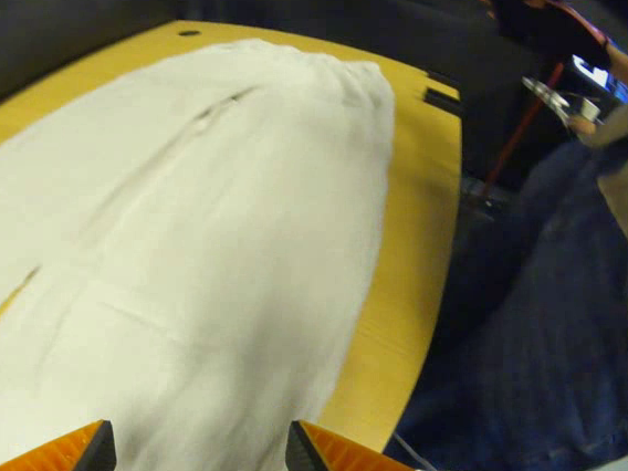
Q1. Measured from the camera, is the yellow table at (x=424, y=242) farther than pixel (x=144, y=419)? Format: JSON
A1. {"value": true}

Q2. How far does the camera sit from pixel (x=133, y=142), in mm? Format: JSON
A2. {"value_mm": 343}

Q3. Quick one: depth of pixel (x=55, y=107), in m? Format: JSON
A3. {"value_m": 0.400}

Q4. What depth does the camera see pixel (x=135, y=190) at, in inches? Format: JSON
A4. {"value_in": 11.7}

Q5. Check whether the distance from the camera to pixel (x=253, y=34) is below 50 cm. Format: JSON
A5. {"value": false}

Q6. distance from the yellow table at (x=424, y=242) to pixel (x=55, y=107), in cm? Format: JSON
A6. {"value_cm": 53.7}

